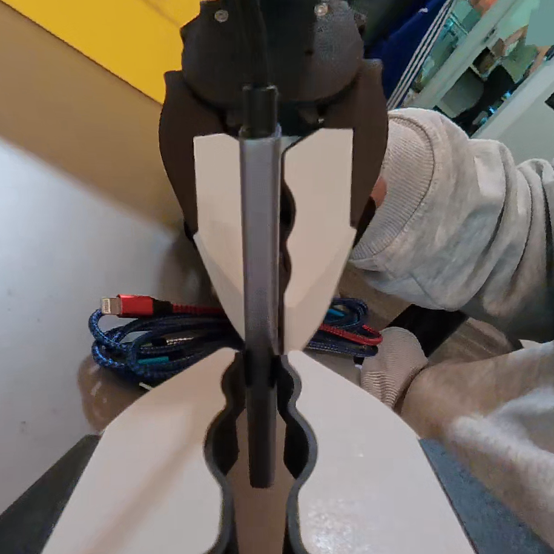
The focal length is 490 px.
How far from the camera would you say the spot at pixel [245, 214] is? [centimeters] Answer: 11.4 centimeters
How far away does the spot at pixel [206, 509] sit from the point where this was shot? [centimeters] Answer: 7.3 centimeters
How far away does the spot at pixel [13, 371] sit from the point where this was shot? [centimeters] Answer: 16.3 centimeters
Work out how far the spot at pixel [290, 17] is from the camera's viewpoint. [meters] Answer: 0.226 meters
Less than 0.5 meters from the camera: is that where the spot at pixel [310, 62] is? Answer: Yes
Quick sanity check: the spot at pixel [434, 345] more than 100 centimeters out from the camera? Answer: No
